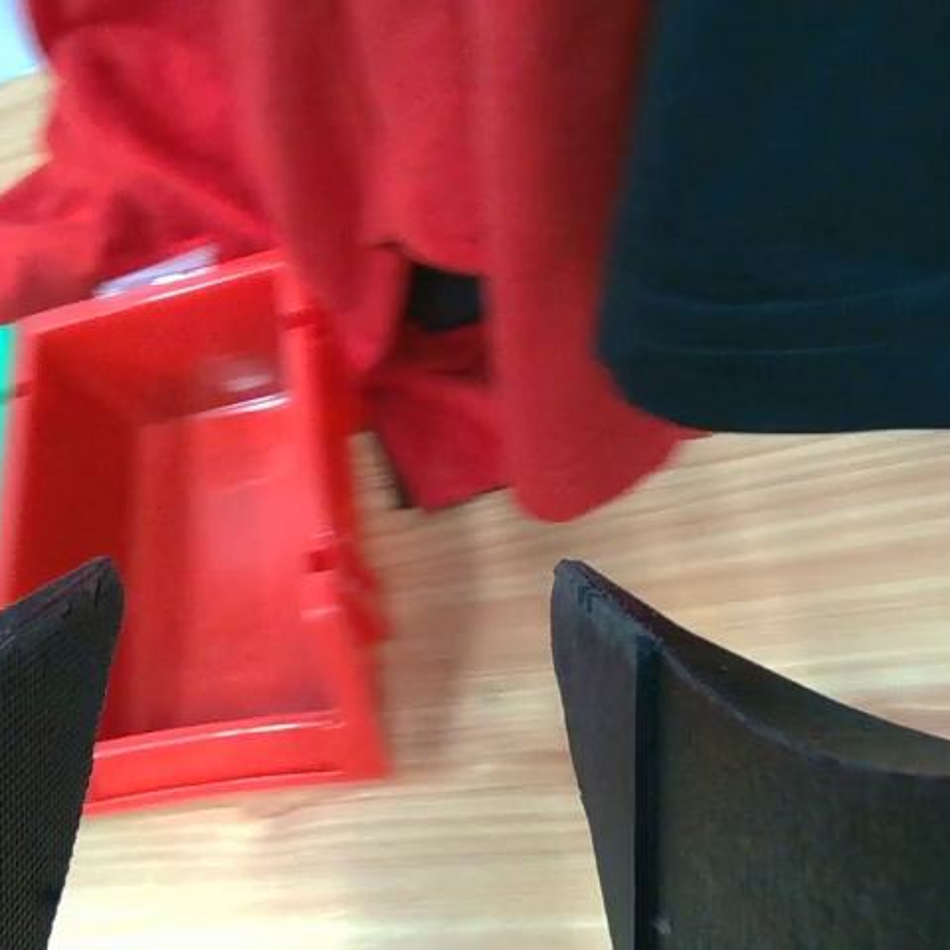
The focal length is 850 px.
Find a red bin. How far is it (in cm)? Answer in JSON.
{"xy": [179, 454], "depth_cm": 37.4}
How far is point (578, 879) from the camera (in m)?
0.27
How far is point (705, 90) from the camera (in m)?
0.10
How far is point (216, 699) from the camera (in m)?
0.32
